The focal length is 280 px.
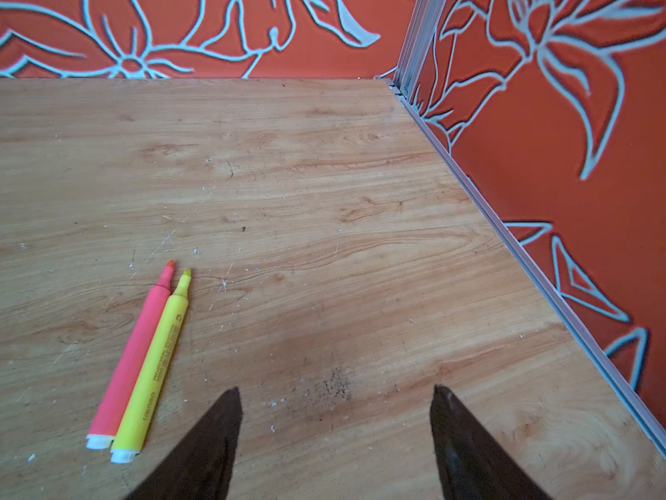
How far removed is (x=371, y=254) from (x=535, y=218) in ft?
0.821

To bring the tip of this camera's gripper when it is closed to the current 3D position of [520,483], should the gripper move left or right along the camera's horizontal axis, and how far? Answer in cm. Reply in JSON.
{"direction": "right", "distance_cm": 3.9}

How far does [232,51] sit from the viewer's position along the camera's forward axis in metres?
0.433

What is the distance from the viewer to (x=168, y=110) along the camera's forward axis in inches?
14.33

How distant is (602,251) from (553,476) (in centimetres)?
23.2

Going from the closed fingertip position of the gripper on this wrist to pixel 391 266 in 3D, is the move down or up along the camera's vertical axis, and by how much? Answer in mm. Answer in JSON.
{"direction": "up", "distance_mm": 33}

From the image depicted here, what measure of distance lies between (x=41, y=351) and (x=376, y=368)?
243 mm

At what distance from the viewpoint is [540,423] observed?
224 mm

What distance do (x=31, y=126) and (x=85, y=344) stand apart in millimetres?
271

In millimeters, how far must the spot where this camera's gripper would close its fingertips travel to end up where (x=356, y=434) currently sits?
130

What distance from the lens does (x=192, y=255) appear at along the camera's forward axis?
0.258m

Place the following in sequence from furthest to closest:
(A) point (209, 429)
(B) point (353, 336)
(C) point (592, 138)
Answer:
(C) point (592, 138), (B) point (353, 336), (A) point (209, 429)

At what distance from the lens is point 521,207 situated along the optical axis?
38.5cm

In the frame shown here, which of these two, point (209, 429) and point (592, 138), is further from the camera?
point (592, 138)

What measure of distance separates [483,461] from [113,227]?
12.41 inches

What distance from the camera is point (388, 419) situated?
20.9 cm

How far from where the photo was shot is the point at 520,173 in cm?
37.8

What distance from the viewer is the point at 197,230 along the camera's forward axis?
0.896ft

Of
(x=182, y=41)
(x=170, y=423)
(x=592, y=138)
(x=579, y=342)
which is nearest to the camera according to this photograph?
(x=170, y=423)

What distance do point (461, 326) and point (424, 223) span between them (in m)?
0.115

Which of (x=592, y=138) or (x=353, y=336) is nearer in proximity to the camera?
(x=353, y=336)

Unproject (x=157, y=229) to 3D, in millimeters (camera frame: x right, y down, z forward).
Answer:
(-166, -18, 267)

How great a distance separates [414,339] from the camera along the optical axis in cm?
24.6

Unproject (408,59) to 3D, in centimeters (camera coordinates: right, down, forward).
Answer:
(14.2, -33.6, 51.7)

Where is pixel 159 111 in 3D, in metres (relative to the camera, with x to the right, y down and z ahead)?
(-0.224, -0.168, 0.360)

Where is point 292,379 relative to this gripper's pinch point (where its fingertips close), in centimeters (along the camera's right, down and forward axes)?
(-3.1, 4.3, 11.9)

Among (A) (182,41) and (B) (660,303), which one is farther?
(A) (182,41)
